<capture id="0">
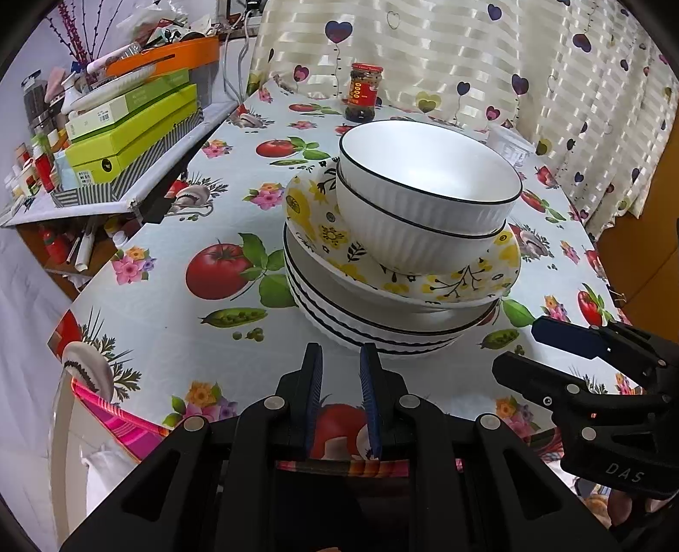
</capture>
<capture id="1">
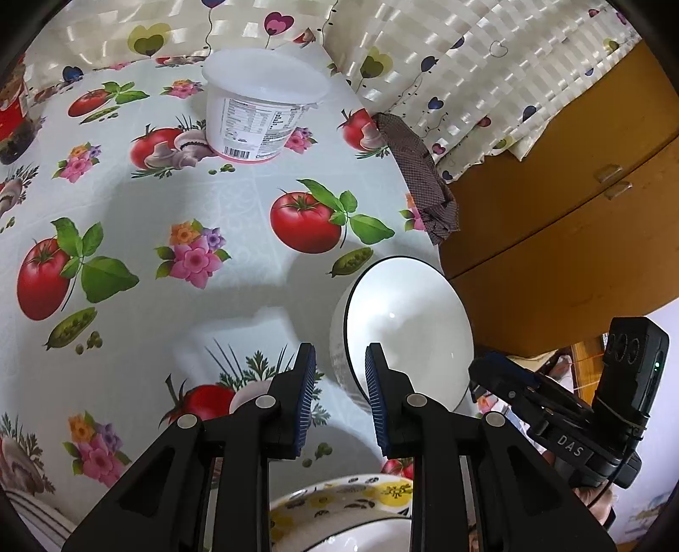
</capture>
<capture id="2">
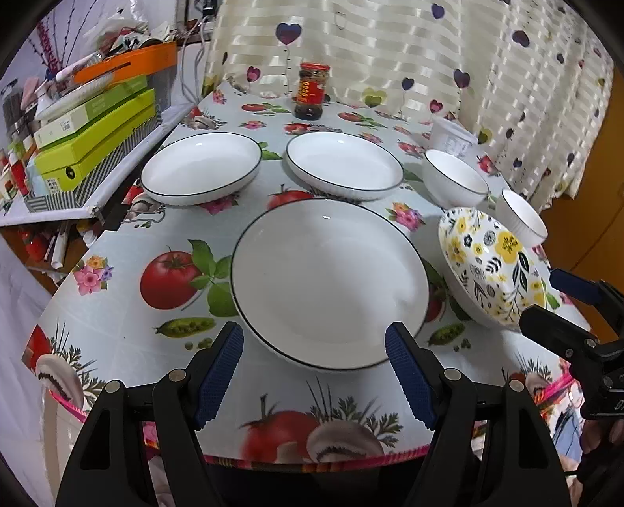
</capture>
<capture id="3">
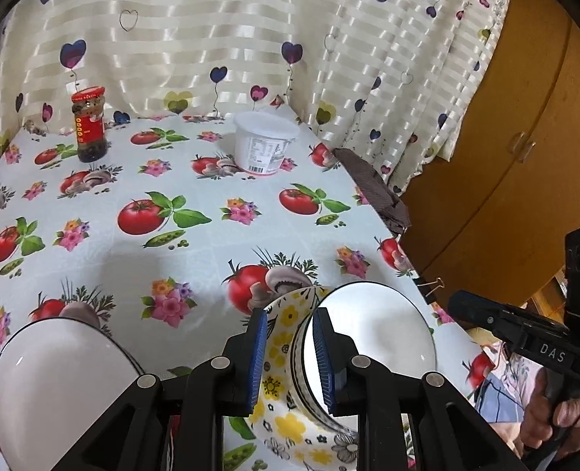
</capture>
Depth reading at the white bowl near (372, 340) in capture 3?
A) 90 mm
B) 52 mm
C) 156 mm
C
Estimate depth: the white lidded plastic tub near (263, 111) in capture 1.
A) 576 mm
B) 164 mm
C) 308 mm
B
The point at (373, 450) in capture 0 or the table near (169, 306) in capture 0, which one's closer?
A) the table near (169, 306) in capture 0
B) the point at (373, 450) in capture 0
B
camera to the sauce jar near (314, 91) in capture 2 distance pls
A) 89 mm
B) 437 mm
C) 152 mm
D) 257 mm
B
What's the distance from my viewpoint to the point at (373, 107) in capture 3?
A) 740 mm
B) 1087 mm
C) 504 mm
A
